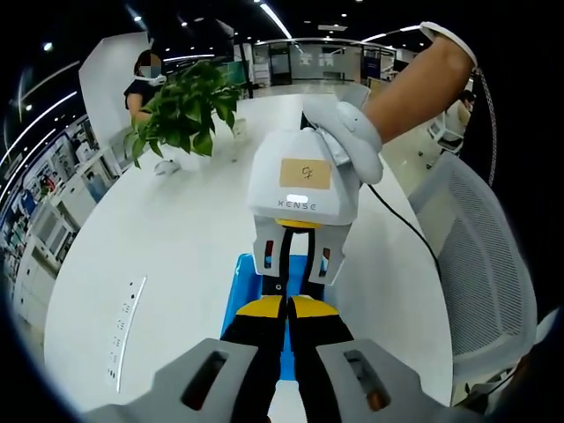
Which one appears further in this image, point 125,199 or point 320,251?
point 125,199

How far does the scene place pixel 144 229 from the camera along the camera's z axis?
1.281 feet

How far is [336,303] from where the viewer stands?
0.808ft

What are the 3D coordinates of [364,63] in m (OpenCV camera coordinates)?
(2.363, -4.444, 3.836)

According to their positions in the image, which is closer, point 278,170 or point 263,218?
point 278,170

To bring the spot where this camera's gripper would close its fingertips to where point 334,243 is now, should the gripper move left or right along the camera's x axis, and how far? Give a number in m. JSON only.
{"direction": "right", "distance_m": 0.039}

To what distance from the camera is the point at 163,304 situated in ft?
0.828

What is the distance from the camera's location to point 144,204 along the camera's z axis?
467 mm

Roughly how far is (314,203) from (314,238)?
73 millimetres

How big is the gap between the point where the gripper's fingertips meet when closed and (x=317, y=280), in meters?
0.051

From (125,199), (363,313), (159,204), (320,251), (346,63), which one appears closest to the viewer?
(320,251)

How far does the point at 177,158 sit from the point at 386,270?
674mm

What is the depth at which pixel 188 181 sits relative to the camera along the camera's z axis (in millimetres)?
519

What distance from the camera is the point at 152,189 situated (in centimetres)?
52.7

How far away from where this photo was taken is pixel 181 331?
8.66 inches

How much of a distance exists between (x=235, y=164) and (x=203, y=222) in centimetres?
24.2

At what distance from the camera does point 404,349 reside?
0.171 meters

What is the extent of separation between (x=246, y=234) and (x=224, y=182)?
0.206 meters

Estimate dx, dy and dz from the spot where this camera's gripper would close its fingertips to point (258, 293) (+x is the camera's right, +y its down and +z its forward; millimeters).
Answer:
(-45, 69, 150)

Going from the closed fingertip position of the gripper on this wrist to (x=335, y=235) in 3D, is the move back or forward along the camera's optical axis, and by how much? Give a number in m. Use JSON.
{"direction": "forward", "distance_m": 0.039}

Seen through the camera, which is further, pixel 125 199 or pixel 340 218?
pixel 125 199

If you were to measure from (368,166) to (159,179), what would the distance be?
2.301ft

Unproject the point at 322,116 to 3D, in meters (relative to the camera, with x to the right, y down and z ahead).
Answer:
(0.021, -0.054, 0.094)

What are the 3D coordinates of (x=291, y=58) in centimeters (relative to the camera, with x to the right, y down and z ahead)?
(19.6, -505.6, 459.5)

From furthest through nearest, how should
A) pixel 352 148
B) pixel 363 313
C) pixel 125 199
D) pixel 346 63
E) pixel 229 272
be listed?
pixel 346 63 → pixel 125 199 → pixel 229 272 → pixel 363 313 → pixel 352 148

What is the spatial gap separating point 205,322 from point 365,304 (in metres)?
0.249

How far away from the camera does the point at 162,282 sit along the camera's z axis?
28.5cm
